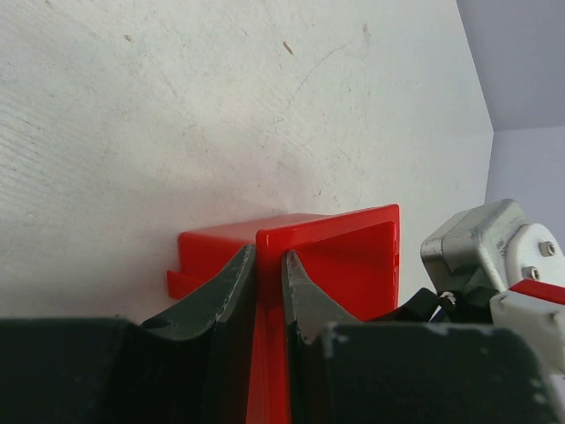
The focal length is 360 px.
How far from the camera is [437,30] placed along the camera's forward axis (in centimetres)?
51.4

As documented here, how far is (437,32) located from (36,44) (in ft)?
1.74

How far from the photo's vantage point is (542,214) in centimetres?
76.4

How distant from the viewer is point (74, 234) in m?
0.15

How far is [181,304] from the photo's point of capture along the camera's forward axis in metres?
0.09

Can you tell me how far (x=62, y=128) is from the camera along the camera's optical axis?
14.9 centimetres

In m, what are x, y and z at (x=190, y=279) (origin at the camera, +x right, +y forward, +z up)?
(-0.046, 0.178, -0.034)

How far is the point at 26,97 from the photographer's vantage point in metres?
0.14

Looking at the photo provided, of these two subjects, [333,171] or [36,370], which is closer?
[36,370]

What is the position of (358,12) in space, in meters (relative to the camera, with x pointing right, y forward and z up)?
(0.071, 0.336, 0.187)

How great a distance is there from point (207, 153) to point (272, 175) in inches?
2.27

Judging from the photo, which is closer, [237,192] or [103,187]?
[103,187]

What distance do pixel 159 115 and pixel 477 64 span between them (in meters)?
0.73

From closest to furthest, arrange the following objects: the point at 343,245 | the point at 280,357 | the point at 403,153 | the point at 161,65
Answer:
1. the point at 280,357
2. the point at 161,65
3. the point at 343,245
4. the point at 403,153

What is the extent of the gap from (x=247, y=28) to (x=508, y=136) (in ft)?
2.83

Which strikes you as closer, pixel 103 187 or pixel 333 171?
pixel 103 187

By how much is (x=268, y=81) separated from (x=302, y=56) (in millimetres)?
47

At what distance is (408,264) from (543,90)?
536mm

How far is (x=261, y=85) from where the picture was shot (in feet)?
0.79

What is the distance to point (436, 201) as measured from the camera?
0.55 m

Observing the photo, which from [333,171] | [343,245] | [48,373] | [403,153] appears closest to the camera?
[48,373]

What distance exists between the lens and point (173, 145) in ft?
0.62

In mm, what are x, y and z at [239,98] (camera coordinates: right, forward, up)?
(-27, 225, 71)
